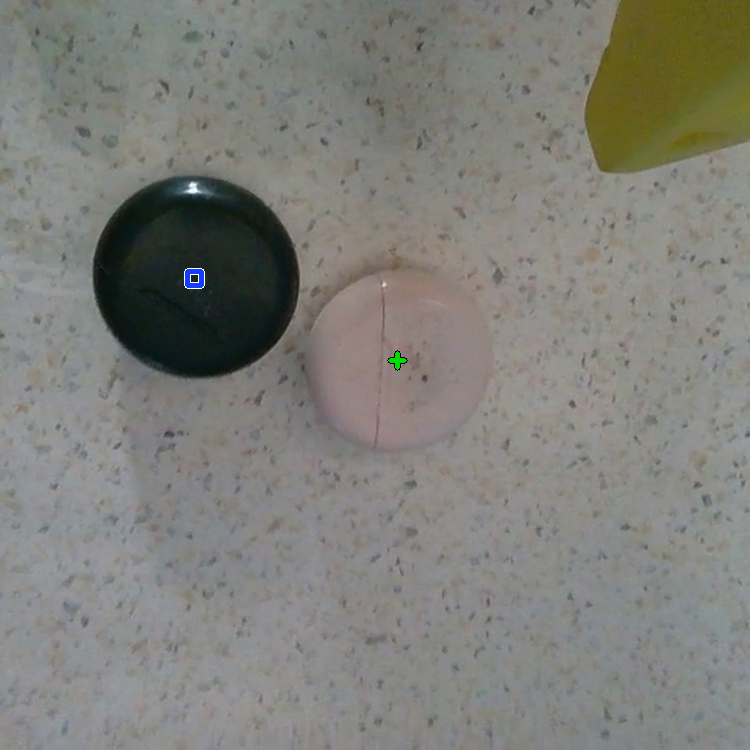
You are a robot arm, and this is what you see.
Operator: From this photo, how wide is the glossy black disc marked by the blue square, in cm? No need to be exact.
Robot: ~5 cm
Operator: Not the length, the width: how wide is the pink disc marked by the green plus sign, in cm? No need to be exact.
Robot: ~5 cm
